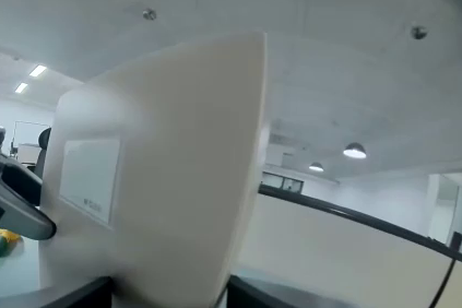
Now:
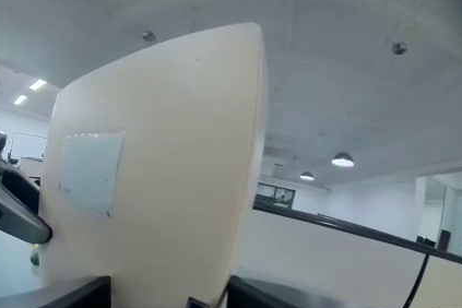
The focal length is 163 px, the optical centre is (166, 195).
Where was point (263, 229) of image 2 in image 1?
[276, 221]
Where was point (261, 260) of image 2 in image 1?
[271, 259]
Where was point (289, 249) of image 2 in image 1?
[307, 247]
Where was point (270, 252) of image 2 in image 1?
[283, 250]
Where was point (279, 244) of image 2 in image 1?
[294, 239]
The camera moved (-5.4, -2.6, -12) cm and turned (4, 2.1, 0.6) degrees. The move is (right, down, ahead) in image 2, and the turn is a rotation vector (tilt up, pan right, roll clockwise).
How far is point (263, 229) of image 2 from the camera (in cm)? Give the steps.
Match in image 1: (276, 221)
Lens distortion: too large to triangulate
Estimated depth ≈ 56.5 cm
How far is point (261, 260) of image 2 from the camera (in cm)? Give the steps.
Match in image 1: (271, 259)
Lens distortion: too large to triangulate
Estimated depth ≈ 56.4 cm
